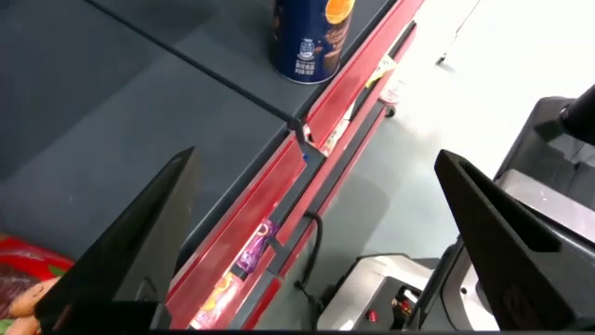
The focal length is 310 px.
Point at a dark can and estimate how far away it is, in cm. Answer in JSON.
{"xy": [310, 21], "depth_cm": 23.7}
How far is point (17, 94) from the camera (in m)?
0.25
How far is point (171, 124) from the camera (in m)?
0.26
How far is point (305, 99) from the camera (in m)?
0.28
